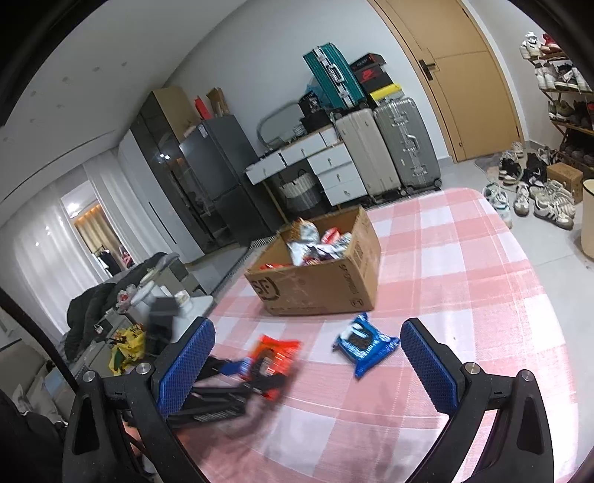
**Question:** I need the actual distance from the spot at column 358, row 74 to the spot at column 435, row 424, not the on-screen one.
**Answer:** around 2.28 metres

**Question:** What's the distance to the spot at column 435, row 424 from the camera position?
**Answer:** around 0.16 metres

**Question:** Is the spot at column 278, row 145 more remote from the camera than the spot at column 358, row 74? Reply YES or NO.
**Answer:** YES

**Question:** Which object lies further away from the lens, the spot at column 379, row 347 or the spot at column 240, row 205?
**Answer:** the spot at column 240, row 205

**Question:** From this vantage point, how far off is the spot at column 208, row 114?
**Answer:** around 2.35 metres

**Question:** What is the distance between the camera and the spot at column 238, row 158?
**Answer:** around 2.38 metres

